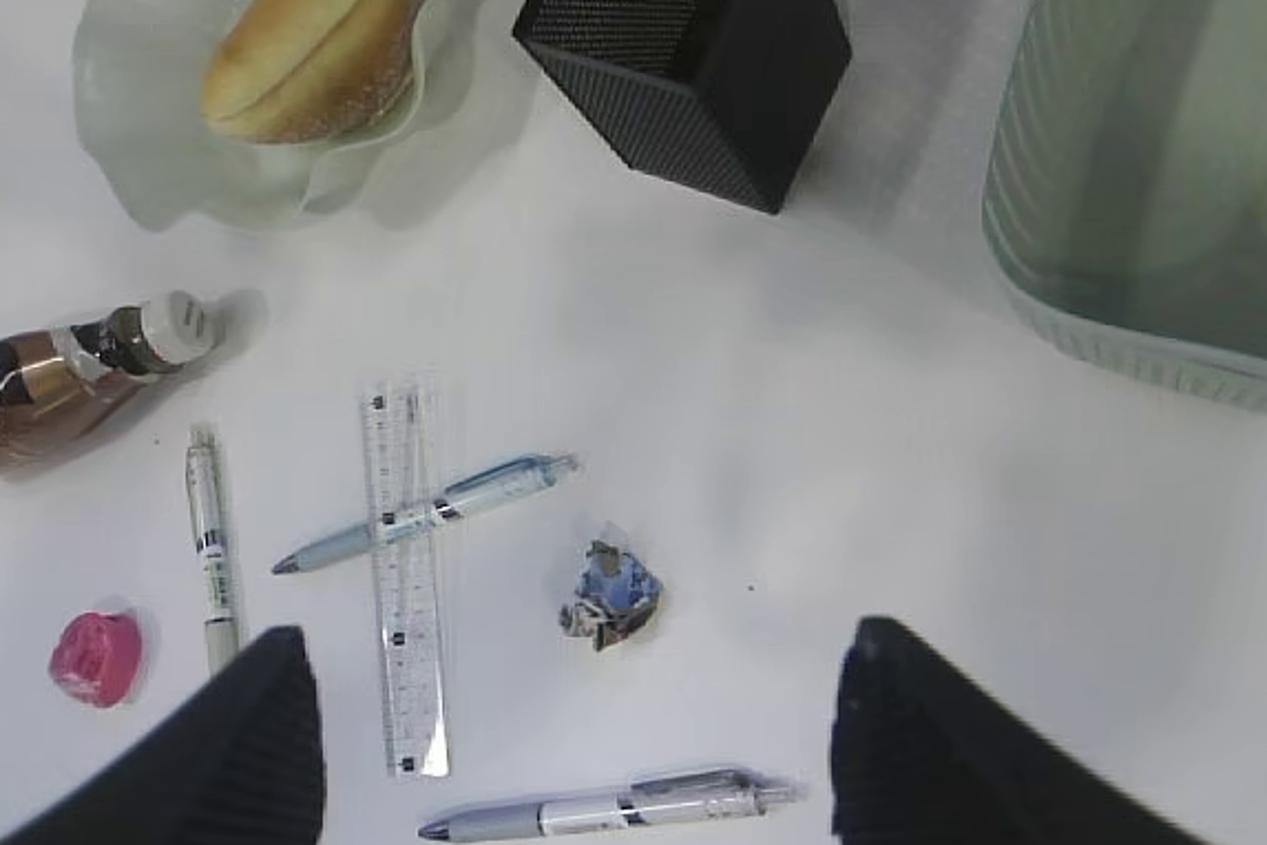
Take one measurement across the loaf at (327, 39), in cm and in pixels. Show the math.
Real size ~ 8.0 cm
Endpoints: (226, 39), (410, 39)
Size in the image = 410 - 226 = 184 px
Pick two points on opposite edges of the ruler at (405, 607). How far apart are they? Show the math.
Real size ~ 16.8 cm
Endpoints: (394, 381), (414, 774)
Size in the image = sqrt((414 - 394)**2 + (774 - 381)**2) = 394 px
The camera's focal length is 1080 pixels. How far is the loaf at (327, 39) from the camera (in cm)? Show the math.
Depth = focal length * real size / size in the image = 1080 * 8.0 / 184 = 47.0 cm
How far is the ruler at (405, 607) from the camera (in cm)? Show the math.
Depth = focal length * real size / size in the image = 1080 * 16.8 / 394 = 46.1 cm
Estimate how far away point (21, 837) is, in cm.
7.7
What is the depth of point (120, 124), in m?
0.550
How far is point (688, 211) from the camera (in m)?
0.444
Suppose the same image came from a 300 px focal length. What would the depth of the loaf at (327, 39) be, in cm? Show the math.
Depth = focal length * real size / size in the image = 300 * 8.0 / 184 = 13.0 cm
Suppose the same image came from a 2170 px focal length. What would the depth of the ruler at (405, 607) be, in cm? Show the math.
Depth = focal length * real size / size in the image = 2170 * 16.8 / 394 = 92.5 cm
